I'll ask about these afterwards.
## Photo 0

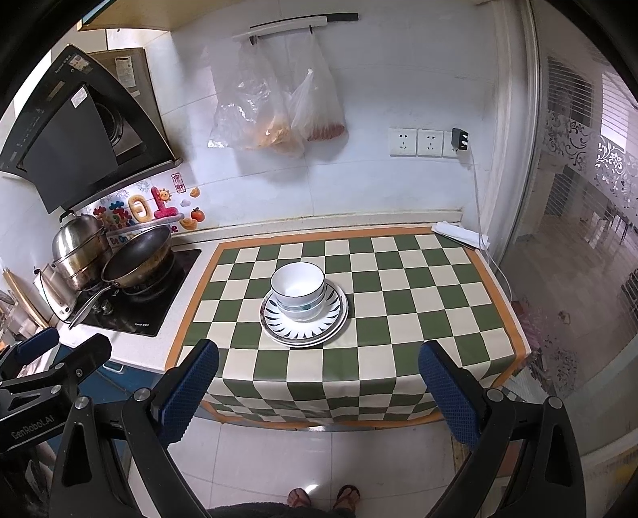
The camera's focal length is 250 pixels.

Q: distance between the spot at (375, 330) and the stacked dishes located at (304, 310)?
16.9 cm.
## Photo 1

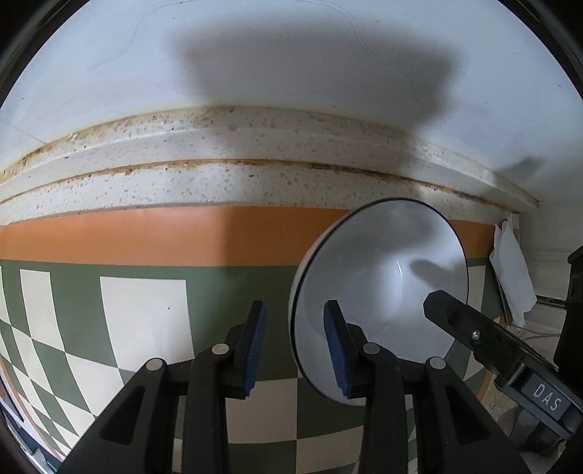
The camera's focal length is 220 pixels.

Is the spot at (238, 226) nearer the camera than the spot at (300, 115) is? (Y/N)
N.
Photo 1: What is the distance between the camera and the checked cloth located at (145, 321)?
13.2 cm.
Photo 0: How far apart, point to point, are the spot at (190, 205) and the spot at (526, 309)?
123.2 cm.
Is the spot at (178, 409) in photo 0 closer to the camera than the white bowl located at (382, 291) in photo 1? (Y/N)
Y.
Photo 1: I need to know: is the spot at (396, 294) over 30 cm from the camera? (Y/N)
N.
